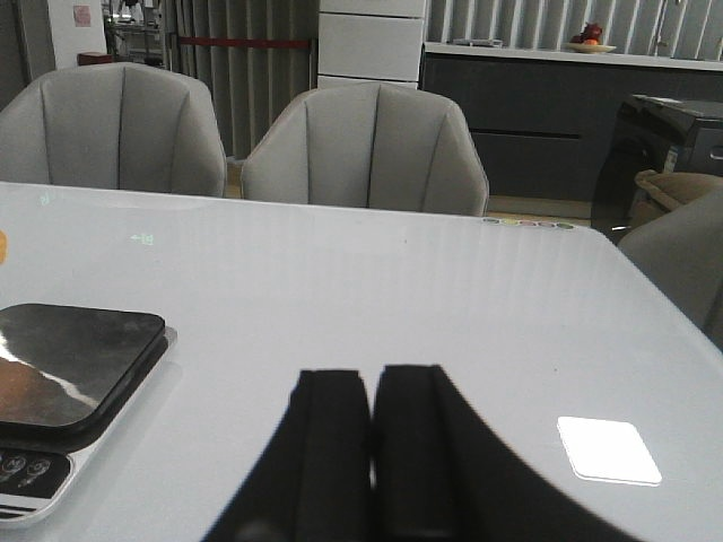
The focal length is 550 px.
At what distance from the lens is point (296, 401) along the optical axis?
0.109 meters

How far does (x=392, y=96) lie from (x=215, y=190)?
41.0 cm

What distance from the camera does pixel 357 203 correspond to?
1177 millimetres

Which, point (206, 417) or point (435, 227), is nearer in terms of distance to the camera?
point (206, 417)

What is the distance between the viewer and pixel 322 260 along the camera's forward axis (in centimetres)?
68.3

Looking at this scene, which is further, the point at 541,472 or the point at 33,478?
the point at 541,472

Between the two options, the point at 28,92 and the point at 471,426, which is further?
the point at 28,92

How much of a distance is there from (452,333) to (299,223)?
13.66 inches

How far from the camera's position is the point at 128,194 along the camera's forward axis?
34.74 inches

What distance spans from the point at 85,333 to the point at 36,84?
934 mm

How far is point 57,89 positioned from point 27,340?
904 millimetres

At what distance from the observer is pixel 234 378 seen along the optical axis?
44.5 centimetres

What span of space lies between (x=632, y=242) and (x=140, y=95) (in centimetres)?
96.6

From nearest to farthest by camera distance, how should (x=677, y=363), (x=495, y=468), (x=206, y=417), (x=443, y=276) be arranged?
1. (x=495, y=468)
2. (x=206, y=417)
3. (x=677, y=363)
4. (x=443, y=276)

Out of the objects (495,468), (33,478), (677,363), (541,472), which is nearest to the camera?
(495,468)

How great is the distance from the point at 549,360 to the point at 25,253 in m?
0.588

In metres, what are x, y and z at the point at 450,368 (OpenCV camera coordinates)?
(0.079, 0.095, 0.478)

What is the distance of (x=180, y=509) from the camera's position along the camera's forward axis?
0.325 metres

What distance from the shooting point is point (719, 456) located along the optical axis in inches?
15.46

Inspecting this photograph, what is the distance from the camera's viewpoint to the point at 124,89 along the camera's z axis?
3.847 ft

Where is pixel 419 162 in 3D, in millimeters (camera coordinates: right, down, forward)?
(124, -194, 1123)

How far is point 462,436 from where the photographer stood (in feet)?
0.297

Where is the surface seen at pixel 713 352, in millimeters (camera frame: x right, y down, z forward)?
(334, 89, 527)
